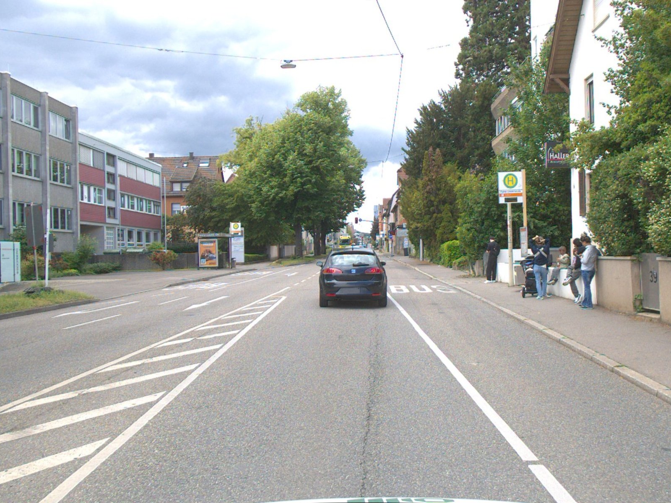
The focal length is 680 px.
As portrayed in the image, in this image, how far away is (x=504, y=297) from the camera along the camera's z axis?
17.8 meters

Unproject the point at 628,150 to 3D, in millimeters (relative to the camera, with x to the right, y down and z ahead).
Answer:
(5346, -1758, 12151)

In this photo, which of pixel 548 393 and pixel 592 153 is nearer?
pixel 548 393

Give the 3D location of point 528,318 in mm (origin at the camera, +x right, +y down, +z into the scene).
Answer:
(3799, 1254, 13164)

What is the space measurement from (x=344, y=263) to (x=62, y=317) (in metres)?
6.88

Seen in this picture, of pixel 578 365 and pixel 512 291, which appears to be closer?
pixel 578 365

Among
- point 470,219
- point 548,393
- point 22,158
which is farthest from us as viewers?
point 22,158

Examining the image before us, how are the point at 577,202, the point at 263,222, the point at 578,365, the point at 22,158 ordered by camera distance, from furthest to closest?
1. the point at 263,222
2. the point at 22,158
3. the point at 577,202
4. the point at 578,365

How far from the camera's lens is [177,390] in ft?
22.5

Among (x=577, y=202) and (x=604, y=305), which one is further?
(x=577, y=202)

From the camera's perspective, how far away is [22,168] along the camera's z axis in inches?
1877

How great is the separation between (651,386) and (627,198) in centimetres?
639

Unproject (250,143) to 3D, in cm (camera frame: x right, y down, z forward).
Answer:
(-880, -1071, 7107)

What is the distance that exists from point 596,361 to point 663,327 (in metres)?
2.72

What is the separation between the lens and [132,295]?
2398cm

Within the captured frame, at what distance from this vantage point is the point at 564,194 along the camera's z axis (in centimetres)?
3134

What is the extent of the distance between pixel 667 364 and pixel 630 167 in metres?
5.25

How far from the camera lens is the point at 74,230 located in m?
52.3

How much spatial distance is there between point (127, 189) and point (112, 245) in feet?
19.5

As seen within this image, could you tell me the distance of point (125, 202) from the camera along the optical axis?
6602 centimetres

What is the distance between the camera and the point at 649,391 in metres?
6.62

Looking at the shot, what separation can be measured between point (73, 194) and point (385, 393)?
50.2 meters

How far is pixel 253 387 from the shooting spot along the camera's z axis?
6959 mm
